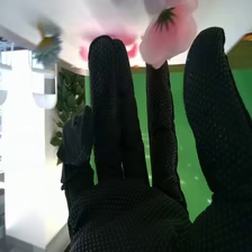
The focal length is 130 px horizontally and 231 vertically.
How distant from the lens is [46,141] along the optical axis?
2.77 metres

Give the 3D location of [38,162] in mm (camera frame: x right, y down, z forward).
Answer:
(-1912, 456, 2727)

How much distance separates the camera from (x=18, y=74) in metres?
2.61

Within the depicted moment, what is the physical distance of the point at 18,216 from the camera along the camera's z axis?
2.84m

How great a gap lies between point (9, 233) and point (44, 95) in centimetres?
209.7

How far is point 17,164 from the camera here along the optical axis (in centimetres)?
278.7

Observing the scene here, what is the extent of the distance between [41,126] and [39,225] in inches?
48.90

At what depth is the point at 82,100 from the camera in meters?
2.74

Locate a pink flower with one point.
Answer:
(175, 35)

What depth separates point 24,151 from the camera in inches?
108.05

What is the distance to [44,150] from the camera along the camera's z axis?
8.969 feet

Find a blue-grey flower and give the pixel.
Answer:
(47, 46)

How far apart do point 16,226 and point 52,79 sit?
6.978 feet

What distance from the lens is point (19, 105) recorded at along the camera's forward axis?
2682mm

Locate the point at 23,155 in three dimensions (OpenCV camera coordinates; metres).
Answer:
(-2.279, 0.378, 2.755)

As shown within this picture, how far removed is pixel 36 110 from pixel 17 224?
1.56 metres
